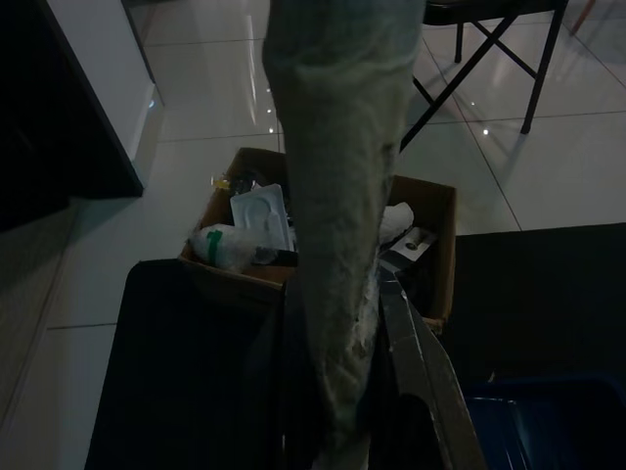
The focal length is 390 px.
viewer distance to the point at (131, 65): 91.1 centimeters
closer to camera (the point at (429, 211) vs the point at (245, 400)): The point at (245, 400)
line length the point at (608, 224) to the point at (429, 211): 47.0 centimeters
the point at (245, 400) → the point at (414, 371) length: 2.8 centimeters
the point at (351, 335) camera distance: 6.2 centimeters
